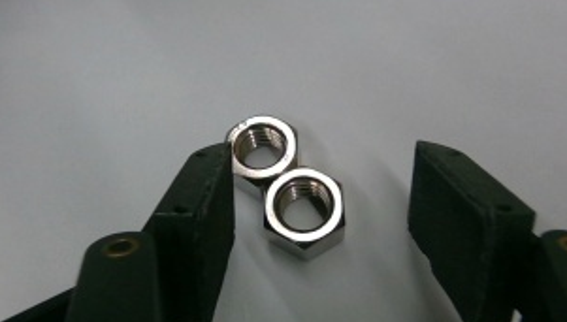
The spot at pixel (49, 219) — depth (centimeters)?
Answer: 12.3 cm from the camera.
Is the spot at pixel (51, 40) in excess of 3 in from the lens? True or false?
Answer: true
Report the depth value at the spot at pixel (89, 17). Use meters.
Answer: Somewhere near 0.164 m.
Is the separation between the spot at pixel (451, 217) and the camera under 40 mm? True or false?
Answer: false
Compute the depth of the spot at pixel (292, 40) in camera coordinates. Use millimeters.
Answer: The spot at pixel (292, 40) sits about 147 mm away.
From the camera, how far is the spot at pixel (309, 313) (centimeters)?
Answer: Roughly 10.3 cm.
